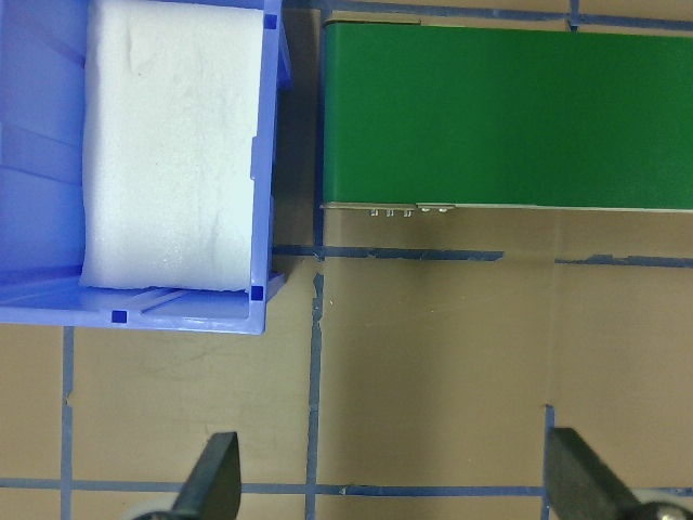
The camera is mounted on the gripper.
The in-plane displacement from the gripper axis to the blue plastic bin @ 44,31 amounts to 25 centimeters to the left and 21 centimeters up.
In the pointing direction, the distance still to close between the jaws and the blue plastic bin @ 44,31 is 25 centimeters.
